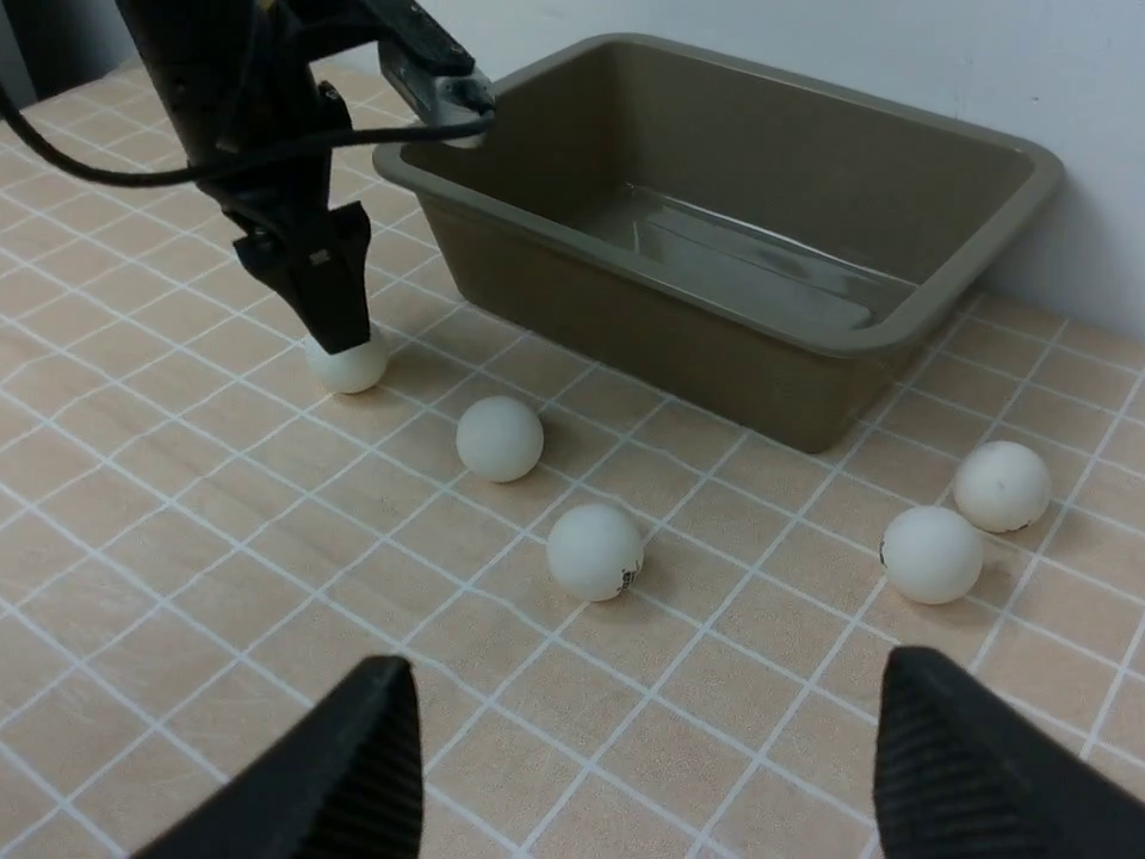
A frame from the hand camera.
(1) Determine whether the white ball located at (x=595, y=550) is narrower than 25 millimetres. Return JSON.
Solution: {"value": false}
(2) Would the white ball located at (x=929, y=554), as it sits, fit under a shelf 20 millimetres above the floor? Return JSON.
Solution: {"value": false}
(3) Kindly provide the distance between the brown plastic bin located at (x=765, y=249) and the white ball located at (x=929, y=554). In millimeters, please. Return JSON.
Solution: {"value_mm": 284}
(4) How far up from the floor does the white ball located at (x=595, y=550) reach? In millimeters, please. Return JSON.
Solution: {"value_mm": 35}
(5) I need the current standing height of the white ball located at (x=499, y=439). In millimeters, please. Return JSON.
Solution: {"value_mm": 35}
